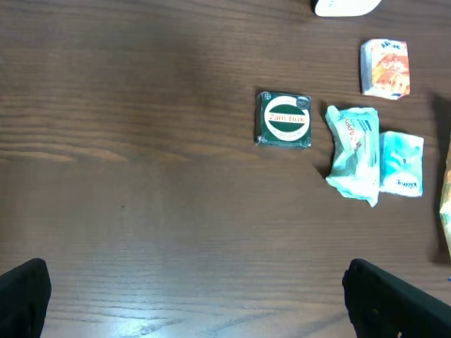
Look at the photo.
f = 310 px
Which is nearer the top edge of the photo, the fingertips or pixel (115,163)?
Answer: Pixel (115,163) is closer to the top edge than the fingertips.
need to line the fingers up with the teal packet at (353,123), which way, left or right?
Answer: My answer: right.
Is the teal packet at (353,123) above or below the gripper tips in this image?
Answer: In the image, the teal packet at (353,123) is above the gripper tips.
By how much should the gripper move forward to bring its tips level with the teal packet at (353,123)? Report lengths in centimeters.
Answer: 28.6 centimeters more.
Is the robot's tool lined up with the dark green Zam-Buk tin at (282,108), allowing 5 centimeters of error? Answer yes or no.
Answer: no
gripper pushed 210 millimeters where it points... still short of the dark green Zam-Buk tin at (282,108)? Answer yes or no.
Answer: yes
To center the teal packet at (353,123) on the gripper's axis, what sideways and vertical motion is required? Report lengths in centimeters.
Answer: It's 19.4 centimeters to the right and 3.9 centimeters down.
